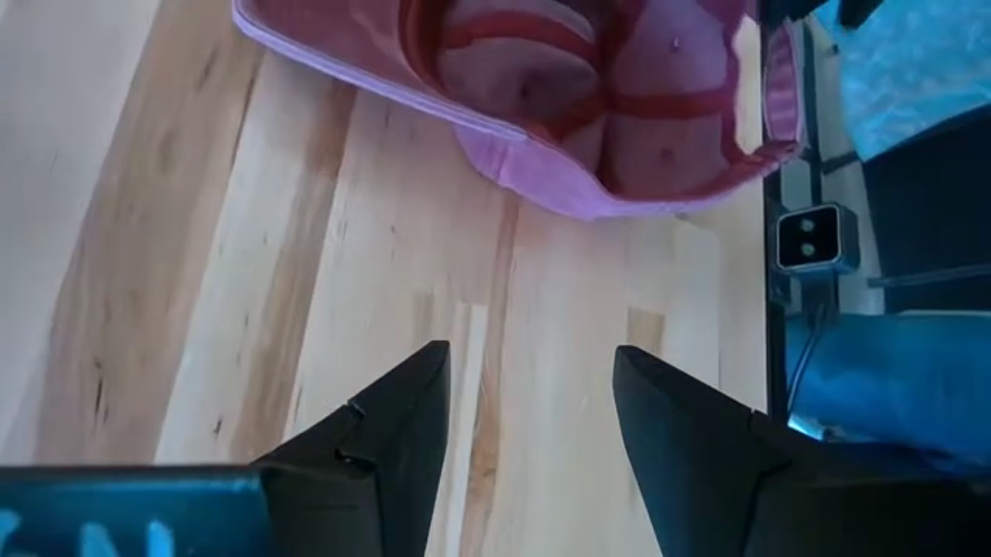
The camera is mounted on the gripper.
> Is the pink hat at (579, 87) right of the gripper or left of it? Tell me briefly.
Right, I think.
> If the end effector travels 0.12 meters straight along where it's pointed, does it stop short of the pink hat at (579, 87)?
Yep.
> The pink hat at (579, 87): how far above or below the gripper axis, as the wrist camera sees it in meters? Answer in a sentence.
I'd say 0.064 meters up.
